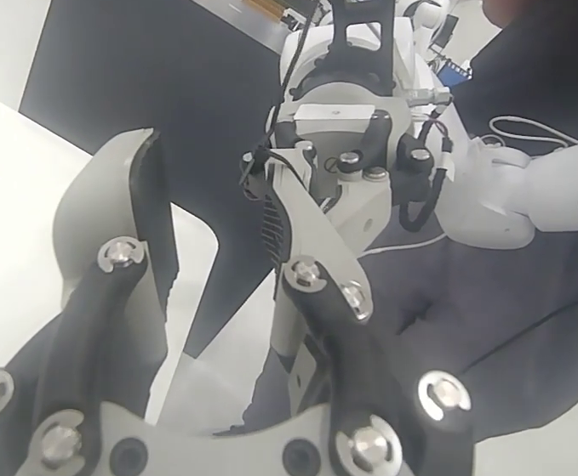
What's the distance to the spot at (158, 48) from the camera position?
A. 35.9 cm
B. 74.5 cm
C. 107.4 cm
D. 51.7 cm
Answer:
B.
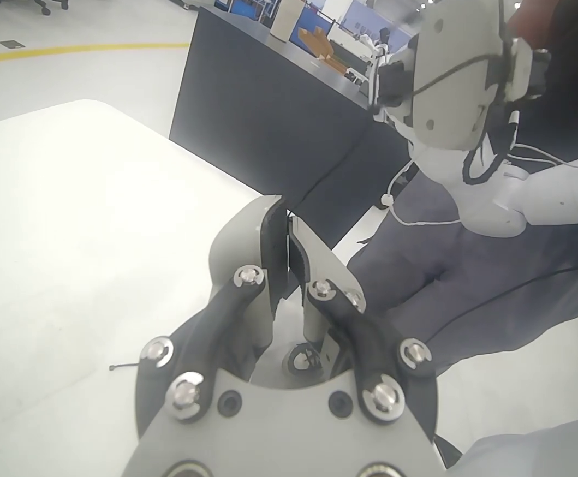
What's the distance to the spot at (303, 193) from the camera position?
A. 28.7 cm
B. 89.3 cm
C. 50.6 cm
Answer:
B.
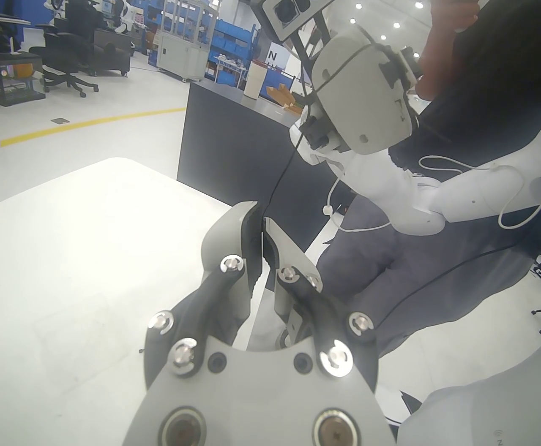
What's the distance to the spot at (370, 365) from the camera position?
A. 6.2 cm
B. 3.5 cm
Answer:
A.
